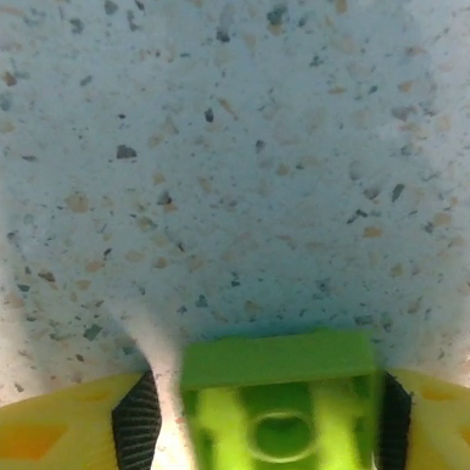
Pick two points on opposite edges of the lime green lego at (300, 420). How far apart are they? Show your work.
Physical span ≈ 3.1 cm
Edges: (186, 420), (375, 420)
Apparent span = 375 − 186 = 189 px
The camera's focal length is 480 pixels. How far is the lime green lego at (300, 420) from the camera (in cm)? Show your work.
Distance from the camera = focal length × physical span / apparent span = 480 × 3.1 / 189 = 7.9 cm
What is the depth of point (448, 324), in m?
0.086
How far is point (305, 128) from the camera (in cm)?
6.9
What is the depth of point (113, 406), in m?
0.072
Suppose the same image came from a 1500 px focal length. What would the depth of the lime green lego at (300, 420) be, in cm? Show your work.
Distance from the camera = focal length × physical span / apparent span = 1500 × 3.1 / 189 = 24.6 cm
